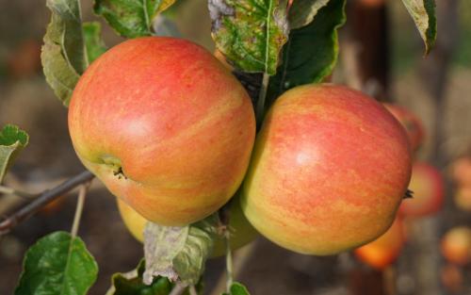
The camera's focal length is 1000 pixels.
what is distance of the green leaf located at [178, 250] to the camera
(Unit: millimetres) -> I'd say 403 mm.
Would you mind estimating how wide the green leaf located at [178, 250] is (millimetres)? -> About 32 mm across.
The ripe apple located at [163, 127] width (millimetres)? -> Maybe 72 mm.
